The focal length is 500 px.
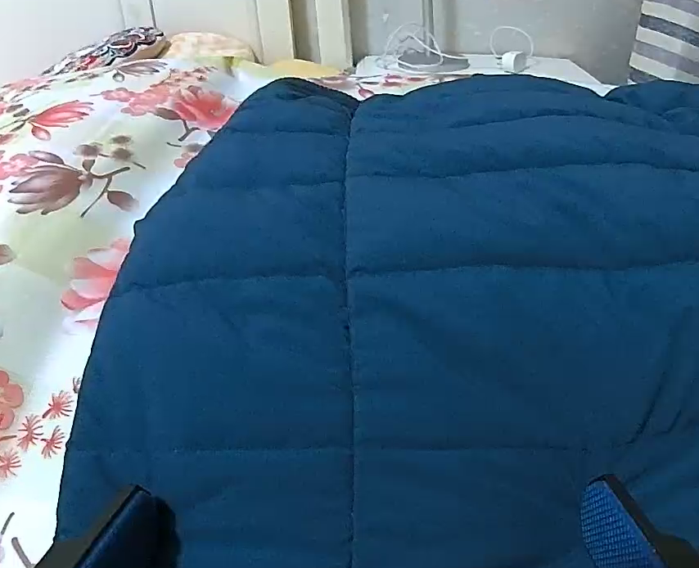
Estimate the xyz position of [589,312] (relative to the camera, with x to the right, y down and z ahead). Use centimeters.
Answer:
(6.2, 0.6, 12.1)

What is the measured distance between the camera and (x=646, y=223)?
5.34 inches

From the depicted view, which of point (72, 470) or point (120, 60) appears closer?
point (72, 470)

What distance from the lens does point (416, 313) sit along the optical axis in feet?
0.420

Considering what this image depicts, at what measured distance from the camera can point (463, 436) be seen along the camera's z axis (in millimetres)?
109

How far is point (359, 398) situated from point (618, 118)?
0.568 feet

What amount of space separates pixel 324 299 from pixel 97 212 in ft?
0.647

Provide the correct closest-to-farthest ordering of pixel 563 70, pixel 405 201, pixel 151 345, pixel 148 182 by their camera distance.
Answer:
pixel 151 345 < pixel 405 201 < pixel 148 182 < pixel 563 70

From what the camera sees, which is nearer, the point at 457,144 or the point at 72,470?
the point at 72,470

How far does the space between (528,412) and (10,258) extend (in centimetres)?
24.5

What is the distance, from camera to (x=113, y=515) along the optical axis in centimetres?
8.8

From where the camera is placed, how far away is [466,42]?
3.519 ft

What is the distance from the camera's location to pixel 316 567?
93 millimetres

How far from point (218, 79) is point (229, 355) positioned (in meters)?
0.393

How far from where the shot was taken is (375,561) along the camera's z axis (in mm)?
93

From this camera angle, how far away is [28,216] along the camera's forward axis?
24.2 centimetres

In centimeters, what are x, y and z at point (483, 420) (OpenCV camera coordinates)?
(3.1, 3.1, 11.0)

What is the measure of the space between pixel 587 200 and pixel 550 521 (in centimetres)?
9.8

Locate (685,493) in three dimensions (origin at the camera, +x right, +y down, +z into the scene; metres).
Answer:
(0.079, 0.047, 0.092)

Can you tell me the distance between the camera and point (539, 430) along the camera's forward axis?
0.107 m

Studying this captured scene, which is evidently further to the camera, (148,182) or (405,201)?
(148,182)

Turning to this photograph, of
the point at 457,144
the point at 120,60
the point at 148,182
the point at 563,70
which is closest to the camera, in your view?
the point at 457,144

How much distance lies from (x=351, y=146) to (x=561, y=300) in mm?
109
